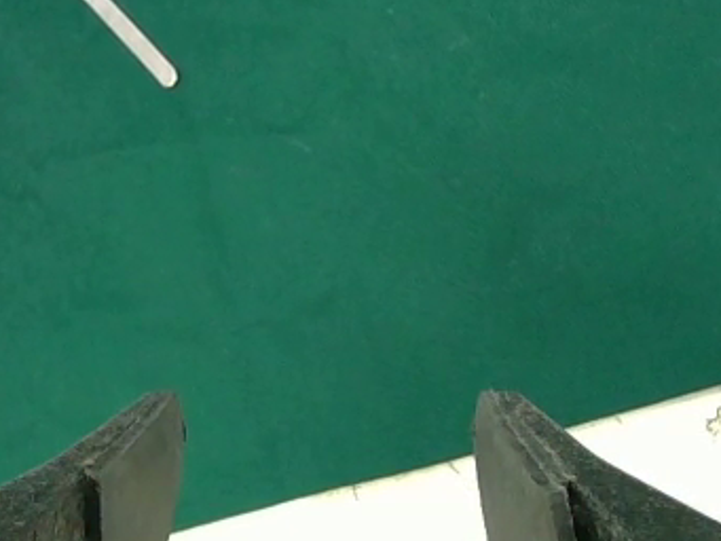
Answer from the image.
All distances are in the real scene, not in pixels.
The vector from point (132, 512) to point (671, 180) has a length of 19.3 cm.
From where the picture was taken, point (144, 123) is about 35.3 cm away.
The distance of point (631, 170) from point (144, 123) is about 20.2 cm.
The segment joining point (328, 305) and point (688, 455) has a length of 13.1 cm.
